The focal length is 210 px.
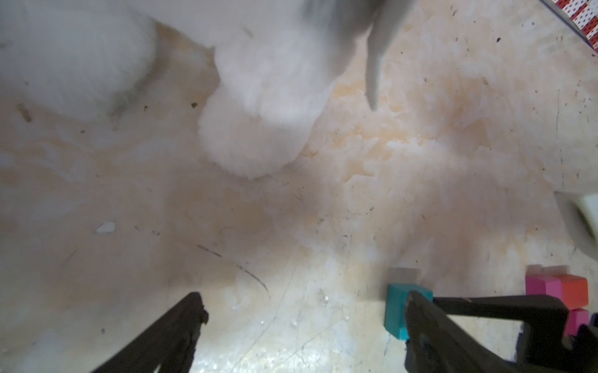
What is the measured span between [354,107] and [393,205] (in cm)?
7.7

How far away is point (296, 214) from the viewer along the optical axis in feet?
0.443

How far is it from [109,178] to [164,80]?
0.179 feet

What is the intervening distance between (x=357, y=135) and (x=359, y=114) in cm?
1.5

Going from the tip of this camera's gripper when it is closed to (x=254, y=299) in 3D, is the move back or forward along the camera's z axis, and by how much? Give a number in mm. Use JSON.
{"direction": "forward", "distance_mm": 28}

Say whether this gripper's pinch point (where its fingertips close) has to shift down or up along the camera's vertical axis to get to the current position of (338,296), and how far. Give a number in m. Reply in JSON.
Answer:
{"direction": "down", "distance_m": 0.021}

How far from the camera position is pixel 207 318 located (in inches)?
4.47

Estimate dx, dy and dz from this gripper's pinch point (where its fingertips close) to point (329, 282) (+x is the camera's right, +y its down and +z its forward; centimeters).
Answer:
(1.8, 1.1, 4.5)

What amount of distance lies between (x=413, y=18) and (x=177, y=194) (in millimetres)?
228

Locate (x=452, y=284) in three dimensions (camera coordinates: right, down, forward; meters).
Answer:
(0.129, 0.081, 0.181)

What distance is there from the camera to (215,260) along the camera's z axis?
0.383 ft

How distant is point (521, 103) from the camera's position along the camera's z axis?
238 mm

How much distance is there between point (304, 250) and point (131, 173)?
4.05 inches

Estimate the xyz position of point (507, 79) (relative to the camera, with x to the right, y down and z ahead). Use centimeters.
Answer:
(22.6, -10.9, 23.1)

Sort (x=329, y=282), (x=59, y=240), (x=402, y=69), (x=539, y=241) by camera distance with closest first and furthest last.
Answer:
(x=59, y=240), (x=329, y=282), (x=402, y=69), (x=539, y=241)

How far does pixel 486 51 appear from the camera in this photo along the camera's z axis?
0.220m

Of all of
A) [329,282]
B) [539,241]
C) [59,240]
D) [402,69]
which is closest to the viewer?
[59,240]

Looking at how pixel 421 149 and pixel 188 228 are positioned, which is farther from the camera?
pixel 421 149

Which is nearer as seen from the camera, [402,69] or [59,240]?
[59,240]

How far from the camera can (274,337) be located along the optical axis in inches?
4.95

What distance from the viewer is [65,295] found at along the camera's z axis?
0.309 ft

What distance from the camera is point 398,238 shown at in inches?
6.43

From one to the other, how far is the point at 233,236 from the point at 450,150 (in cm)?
19.6

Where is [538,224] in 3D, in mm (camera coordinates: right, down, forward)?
(266, 42, 235)

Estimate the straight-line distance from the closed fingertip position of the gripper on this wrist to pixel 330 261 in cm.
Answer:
5.0

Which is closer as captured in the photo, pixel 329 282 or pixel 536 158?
pixel 329 282

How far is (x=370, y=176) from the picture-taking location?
15.7cm
